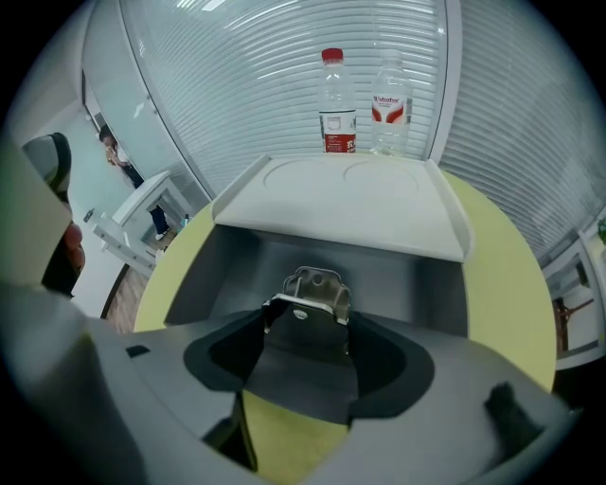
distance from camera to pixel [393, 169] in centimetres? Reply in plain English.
That's 15.2 centimetres.
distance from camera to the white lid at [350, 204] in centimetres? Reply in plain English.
That's 12.8 centimetres.
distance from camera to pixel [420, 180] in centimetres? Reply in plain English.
That's 13.3 centimetres.
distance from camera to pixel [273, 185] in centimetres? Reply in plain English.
That's 16.9 centimetres.
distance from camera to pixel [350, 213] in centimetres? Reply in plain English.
That's 12.1 centimetres.
